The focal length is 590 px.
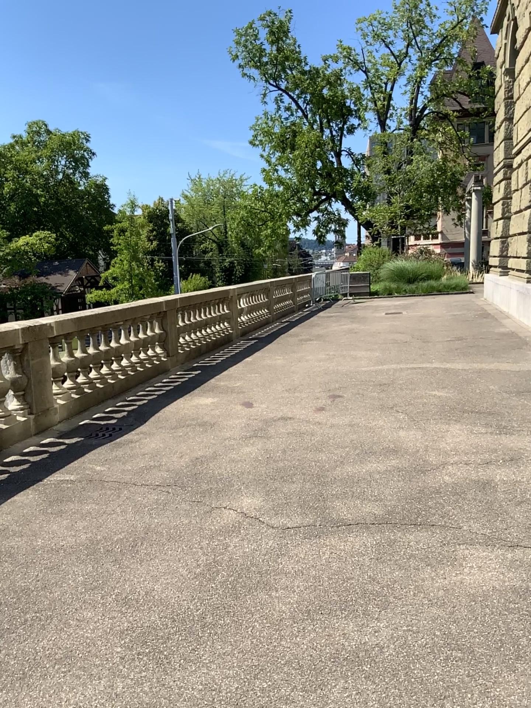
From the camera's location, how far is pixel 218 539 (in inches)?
126

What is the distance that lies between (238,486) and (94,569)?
48.6 inches

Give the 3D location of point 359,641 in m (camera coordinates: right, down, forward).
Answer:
(0.37, 1.15, 2.29)

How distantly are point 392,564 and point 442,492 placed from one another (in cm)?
93

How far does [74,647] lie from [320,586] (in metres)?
1.08

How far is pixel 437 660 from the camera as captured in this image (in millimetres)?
2146

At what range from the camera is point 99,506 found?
3.76m

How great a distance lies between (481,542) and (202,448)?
2.58 metres

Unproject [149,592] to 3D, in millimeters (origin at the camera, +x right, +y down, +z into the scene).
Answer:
(-535, 1143, 2738)

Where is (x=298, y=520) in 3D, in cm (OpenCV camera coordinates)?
(20, 100, 339)

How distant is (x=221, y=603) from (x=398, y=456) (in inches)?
82.9

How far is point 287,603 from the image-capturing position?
2584 mm

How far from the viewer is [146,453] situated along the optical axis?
4953mm

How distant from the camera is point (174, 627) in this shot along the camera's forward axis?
2.46 m

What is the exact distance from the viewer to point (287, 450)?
4.71m

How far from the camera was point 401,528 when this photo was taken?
3195 mm

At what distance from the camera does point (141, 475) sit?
433 cm
